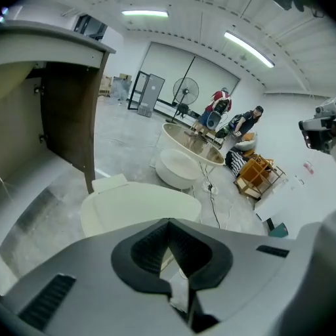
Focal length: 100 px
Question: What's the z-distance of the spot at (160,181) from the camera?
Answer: roughly 93.1 centimetres

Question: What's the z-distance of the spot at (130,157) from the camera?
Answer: roughly 100.2 centimetres

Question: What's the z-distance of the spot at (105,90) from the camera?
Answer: roughly 289.4 centimetres

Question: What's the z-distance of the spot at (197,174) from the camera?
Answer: roughly 93.2 centimetres

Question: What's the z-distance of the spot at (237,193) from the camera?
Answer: roughly 141.9 centimetres

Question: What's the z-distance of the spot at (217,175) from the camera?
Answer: roughly 160.4 centimetres

